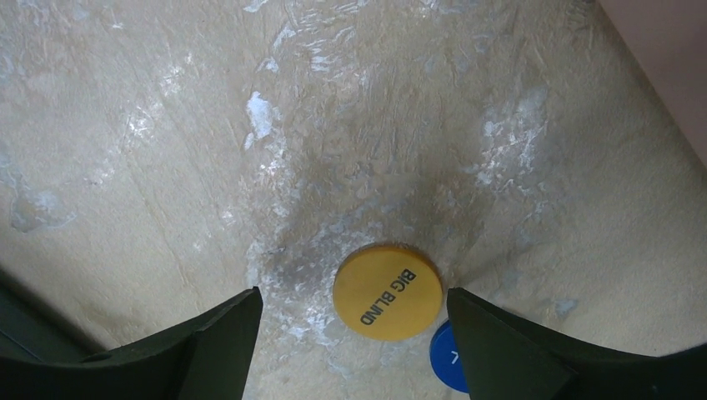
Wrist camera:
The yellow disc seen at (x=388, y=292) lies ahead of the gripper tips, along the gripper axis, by 0.6 cm.
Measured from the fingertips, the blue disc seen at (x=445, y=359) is 6.0 cm away.
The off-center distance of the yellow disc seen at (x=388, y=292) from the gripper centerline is 1.5 cm to the right.
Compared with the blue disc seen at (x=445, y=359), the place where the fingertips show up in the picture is higher.
